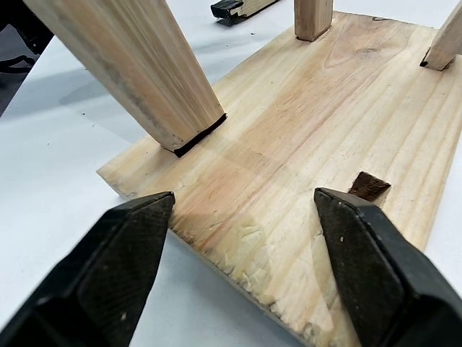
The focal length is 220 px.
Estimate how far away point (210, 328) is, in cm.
10.0
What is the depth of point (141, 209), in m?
0.076
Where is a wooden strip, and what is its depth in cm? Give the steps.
Location: (131, 43)
Endpoints: (99, 81), (170, 14)
Apparent size = √((170 - 99)² + (81 - 14)²) = 98 px
Real size ≈ 4.5 cm
Depth = focal length · real size / apparent size = 220 · 4.5 / 98 = 10.1 cm
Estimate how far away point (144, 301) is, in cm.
7.5
